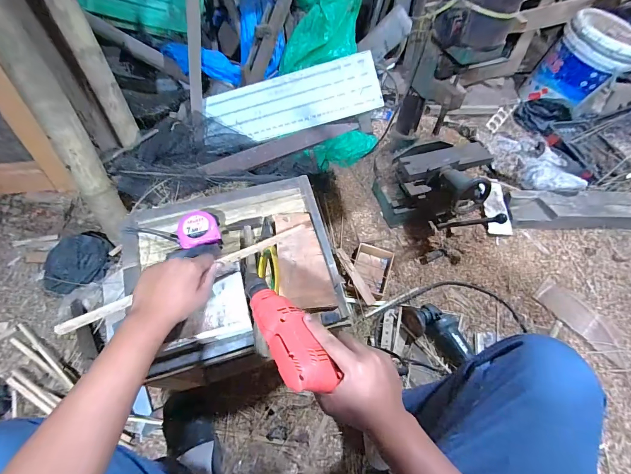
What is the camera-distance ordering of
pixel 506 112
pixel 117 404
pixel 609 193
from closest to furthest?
1. pixel 117 404
2. pixel 609 193
3. pixel 506 112

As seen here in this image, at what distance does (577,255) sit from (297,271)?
1.04 meters

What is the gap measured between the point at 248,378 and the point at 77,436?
23.43 inches

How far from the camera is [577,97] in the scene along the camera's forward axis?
52.04 inches

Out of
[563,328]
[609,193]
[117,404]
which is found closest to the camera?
[117,404]

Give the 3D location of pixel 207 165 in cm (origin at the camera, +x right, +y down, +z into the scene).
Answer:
(-37.5, -24.6, 110.2)

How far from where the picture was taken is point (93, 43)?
0.92m

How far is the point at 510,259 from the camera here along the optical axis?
106.2 centimetres

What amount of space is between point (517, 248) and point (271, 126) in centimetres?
97.4

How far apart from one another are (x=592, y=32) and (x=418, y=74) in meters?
0.93

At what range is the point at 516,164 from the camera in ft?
3.86

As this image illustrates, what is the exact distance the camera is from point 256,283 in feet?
1.62

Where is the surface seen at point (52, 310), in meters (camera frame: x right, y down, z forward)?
(-0.782, 0.219, 0.946)

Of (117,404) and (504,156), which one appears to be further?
(504,156)

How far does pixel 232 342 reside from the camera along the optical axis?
0.56 m

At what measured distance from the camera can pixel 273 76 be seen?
122.3 centimetres

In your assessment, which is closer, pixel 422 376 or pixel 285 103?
pixel 422 376

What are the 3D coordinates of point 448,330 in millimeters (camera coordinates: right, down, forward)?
(372, 262, 889)

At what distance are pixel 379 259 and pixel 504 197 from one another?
52.3 cm

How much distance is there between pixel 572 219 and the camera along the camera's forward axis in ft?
3.60

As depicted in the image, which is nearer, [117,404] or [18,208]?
[117,404]

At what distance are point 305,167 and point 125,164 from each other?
581 millimetres

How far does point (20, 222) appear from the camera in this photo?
113.6 centimetres
